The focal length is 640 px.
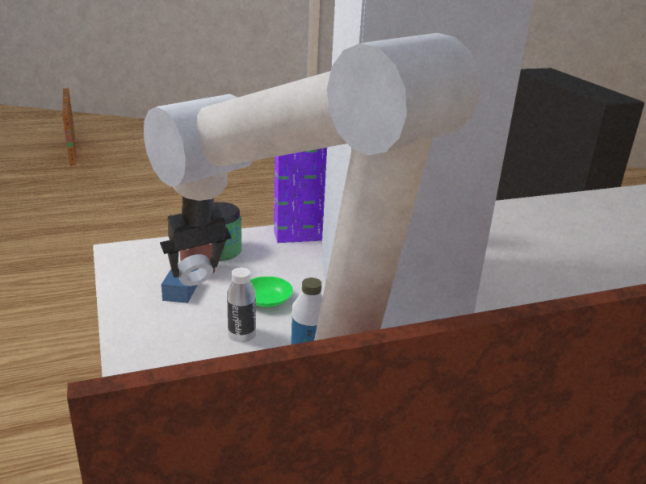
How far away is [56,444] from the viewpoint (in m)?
1.68

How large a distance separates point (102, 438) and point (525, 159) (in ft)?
7.38

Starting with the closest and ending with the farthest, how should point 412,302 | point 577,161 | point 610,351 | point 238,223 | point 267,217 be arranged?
point 610,351 < point 412,302 < point 238,223 < point 577,161 < point 267,217

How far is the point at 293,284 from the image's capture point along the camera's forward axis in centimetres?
122.4

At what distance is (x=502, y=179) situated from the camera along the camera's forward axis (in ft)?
8.69

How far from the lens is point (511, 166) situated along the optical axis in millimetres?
2582

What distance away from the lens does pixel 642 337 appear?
704 millimetres

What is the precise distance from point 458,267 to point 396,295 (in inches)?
4.07

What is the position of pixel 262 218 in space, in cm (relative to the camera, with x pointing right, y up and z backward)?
(-27.8, 11.0, -294.5)

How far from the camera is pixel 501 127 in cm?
86.3

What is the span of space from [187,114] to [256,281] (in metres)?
0.52

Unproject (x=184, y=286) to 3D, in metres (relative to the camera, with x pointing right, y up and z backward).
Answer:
(-0.246, -0.080, -1.134)

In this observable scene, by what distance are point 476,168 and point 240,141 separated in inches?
14.55

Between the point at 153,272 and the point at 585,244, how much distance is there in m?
0.94

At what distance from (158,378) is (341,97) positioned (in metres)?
0.28

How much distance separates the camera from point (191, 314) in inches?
44.10

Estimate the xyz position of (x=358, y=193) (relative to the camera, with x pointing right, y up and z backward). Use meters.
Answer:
(0.033, 0.046, -0.600)

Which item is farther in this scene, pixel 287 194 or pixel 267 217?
pixel 267 217

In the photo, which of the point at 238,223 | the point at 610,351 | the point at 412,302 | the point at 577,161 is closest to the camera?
the point at 610,351

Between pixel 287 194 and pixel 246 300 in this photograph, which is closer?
pixel 246 300

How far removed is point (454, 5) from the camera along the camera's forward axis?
0.78m

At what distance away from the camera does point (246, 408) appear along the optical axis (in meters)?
0.56

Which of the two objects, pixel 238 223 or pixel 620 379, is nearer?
pixel 620 379
